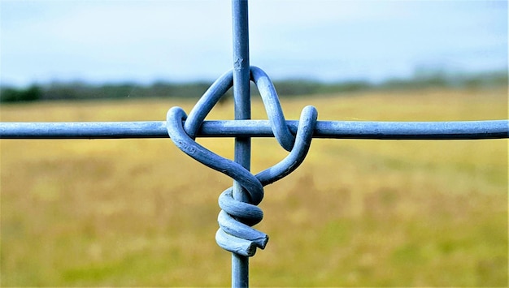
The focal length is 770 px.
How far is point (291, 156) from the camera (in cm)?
11.5
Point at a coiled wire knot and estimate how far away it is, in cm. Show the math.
Location: (250, 182)
Edges: (232, 71), (246, 255)
Span in pixels = sqrt((246 - 232)^2 + (255 - 71)^2) = 185 px
Physical span ≈ 2.8 cm
Depth = focal length * physical span / span in pixels = 770 * 2.8 / 185 = 11.7 cm
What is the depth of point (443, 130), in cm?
11.6
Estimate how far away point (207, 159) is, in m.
0.115
